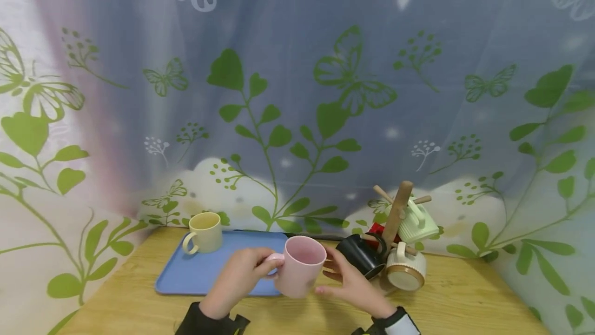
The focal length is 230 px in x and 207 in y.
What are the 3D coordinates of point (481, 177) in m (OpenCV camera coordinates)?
(0.425, 0.026, 0.541)

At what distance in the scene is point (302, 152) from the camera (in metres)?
0.528

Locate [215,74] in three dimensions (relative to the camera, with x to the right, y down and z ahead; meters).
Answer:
(-0.160, -0.201, 0.456)

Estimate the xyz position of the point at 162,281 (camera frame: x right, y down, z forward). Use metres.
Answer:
(-0.316, 0.297, 0.548)

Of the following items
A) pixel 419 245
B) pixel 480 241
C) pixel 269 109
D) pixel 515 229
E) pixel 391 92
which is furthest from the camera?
pixel 419 245

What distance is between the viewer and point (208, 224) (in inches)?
25.07

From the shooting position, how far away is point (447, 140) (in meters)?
0.485

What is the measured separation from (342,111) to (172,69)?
1.073 feet

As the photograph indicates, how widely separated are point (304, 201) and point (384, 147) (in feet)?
0.824

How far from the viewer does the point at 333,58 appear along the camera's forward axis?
423 millimetres

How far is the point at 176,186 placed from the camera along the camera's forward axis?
632 millimetres

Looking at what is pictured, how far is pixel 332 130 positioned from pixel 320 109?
5.5 centimetres

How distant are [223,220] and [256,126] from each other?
0.340 meters

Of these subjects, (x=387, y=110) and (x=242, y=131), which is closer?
(x=387, y=110)

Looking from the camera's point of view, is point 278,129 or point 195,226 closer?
point 278,129

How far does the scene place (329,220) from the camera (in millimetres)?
681

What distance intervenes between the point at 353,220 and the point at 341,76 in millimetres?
432

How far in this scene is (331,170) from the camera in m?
0.553

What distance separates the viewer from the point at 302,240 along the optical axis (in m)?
0.443

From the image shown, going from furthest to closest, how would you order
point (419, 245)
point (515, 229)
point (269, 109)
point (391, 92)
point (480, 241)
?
point (419, 245) → point (480, 241) → point (515, 229) → point (269, 109) → point (391, 92)

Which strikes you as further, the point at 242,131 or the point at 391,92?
the point at 242,131

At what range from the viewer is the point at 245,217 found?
0.671 m

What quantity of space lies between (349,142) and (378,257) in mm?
309
